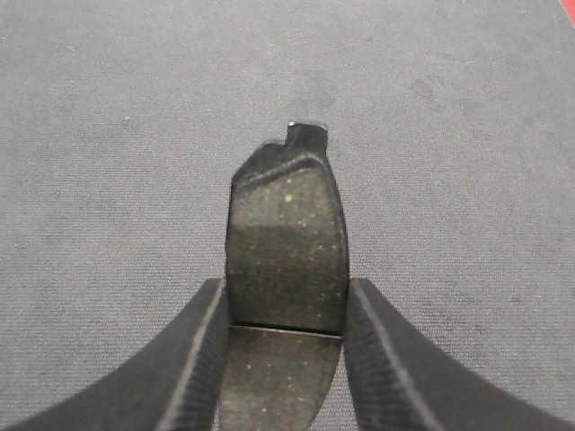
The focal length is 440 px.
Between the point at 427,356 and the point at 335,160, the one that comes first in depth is the point at 427,356.
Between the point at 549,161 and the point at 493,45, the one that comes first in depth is the point at 549,161.
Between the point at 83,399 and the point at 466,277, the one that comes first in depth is the point at 83,399.
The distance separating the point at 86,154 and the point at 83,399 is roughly 0.343 meters.
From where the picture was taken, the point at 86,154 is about 0.373 meters away.
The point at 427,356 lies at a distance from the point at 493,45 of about 0.455 meters.
